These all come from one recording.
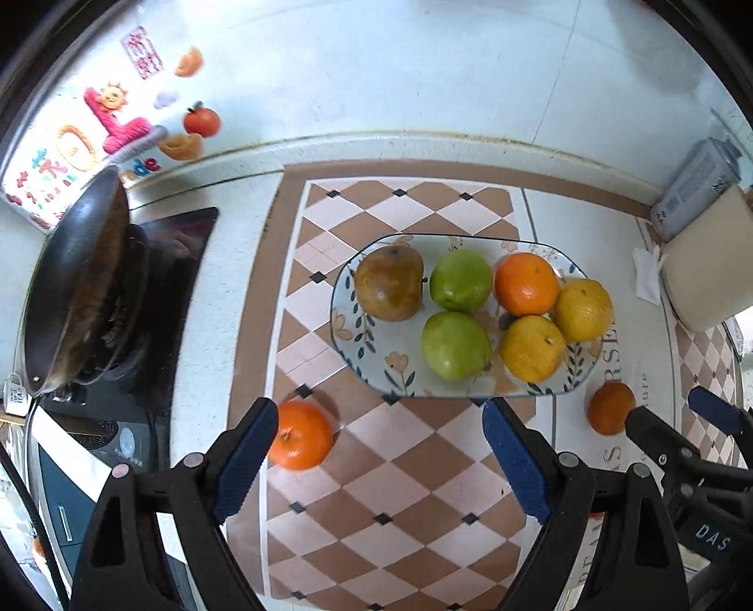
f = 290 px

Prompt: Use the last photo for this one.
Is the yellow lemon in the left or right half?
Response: right

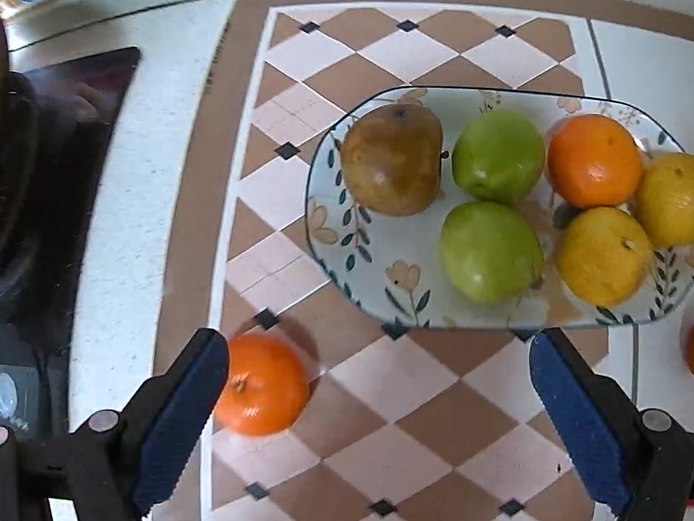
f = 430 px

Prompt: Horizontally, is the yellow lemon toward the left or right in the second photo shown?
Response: right

